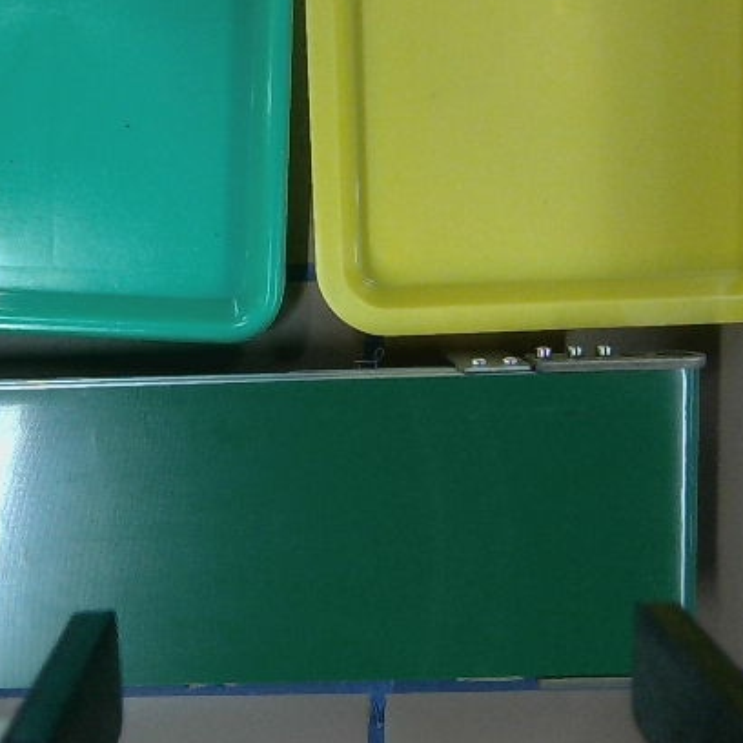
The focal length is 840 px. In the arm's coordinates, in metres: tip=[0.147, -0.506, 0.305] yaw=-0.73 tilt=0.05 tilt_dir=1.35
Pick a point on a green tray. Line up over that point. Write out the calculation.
Green tray: pixel (42, 70)
Going straight down, the gripper lands at: (347, 418)
Gap right in the image ≈ -0.158 m
Gap up in the image ≈ 0.179 m
Image right, in the arm's axes = (cos(yaw), sin(yaw)) = (cos(-0.73), sin(-0.73)) = (0.745, -0.667)
Image up, in the arm's axes = (-sin(yaw), cos(yaw)) = (0.667, 0.745)
Move = gap right × image right + gap up × image up = -0.158 × (0.745, -0.667) + 0.179 × (0.667, 0.745) = (0.002, 0.239) m
New position = tip + move = (0.147, -0.506) + (0.002, 0.239) = (0.149, -0.267) m
Distance to move = √(0.002² + 0.239²) = 0.239 m
Lined up to begin with (within 0.02 m)? 0.239 ≥ 0.02, so no
